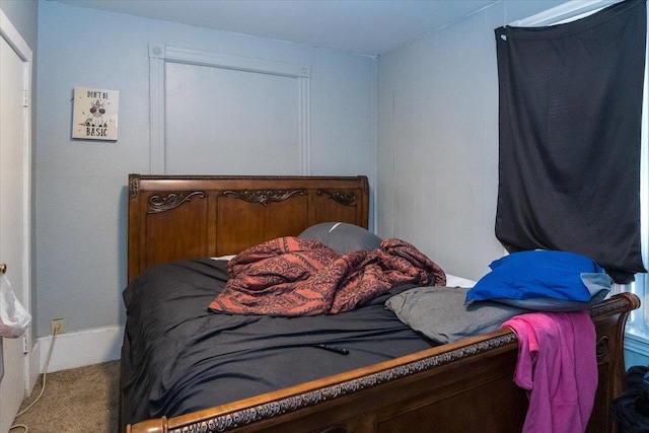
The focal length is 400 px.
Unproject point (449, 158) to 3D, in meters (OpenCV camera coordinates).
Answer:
(0.87, -0.40, 2.74)

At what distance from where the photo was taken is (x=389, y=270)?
2.05 meters

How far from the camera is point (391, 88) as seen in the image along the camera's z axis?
3.28 meters

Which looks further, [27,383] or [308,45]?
[308,45]

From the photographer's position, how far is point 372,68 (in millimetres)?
3479

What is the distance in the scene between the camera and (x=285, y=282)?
1.90m

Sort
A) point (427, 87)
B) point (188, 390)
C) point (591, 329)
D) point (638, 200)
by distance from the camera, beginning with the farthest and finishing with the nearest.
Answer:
point (427, 87)
point (638, 200)
point (591, 329)
point (188, 390)

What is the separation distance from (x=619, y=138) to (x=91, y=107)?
2.96 meters

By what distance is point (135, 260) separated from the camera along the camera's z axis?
2568 mm

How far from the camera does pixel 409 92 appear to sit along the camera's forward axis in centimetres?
310

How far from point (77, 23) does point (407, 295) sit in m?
2.62

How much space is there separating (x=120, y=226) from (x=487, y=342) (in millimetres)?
2452

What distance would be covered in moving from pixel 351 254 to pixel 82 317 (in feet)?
6.40

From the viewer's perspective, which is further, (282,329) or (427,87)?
(427,87)

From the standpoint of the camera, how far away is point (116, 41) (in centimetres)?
261

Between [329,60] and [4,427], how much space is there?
3116mm

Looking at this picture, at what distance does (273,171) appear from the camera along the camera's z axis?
3135 millimetres

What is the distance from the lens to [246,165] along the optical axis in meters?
3.04

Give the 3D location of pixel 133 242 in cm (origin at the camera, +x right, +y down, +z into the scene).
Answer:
(-124, 17, 255)

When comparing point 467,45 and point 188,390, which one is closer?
point 188,390

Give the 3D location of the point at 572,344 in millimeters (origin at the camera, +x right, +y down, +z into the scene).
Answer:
(797, 411, 1271)

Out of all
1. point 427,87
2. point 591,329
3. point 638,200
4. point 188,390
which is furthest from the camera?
point 427,87

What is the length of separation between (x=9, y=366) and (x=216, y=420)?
6.03 ft
